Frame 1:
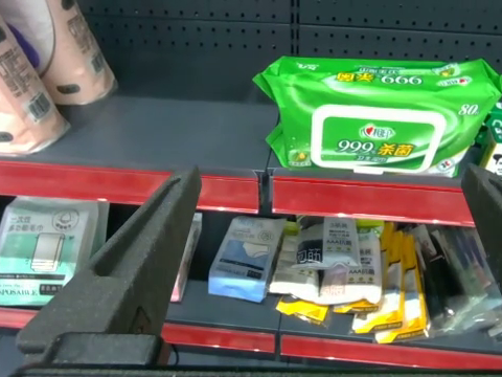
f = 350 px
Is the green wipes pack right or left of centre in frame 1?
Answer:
right
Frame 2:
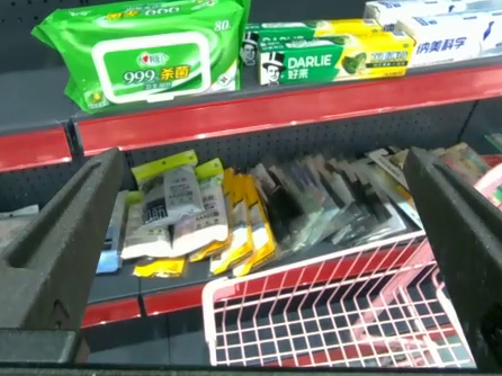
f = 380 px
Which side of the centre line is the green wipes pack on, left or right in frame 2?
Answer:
left
